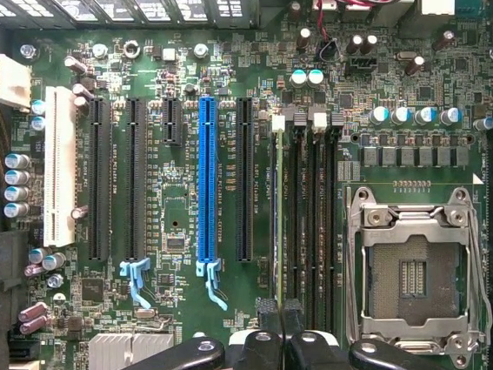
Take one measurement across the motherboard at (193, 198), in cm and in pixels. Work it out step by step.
True size: about 27.1 cm
Edges: (13, 200), (489, 196)
Apparent size = sqrt((489 - 13)^2 + (200 - 196)^2) = 476 px
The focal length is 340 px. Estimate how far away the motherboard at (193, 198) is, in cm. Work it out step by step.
Distance = focal length * true size / apparent size = 340 * 27.1 / 476 = 19.4 cm
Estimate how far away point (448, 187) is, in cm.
19.7
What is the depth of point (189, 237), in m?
0.196
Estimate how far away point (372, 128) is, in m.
0.197
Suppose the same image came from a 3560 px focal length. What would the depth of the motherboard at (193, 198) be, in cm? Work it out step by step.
Distance = focal length * true size / apparent size = 3560 * 27.1 / 476 = 202.7 cm
